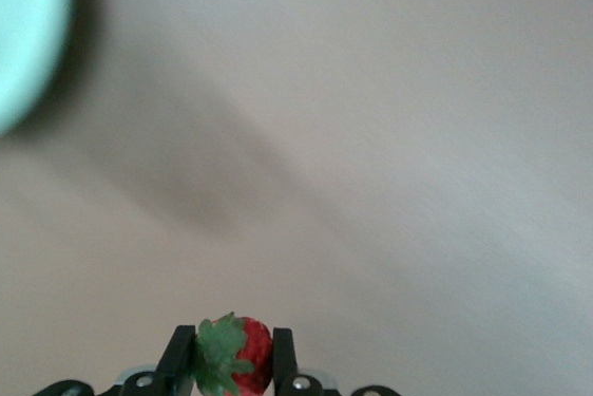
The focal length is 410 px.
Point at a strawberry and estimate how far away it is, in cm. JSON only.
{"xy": [232, 346], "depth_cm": 14.0}
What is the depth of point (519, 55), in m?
0.203
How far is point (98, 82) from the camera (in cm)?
23.4
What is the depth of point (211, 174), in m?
0.241
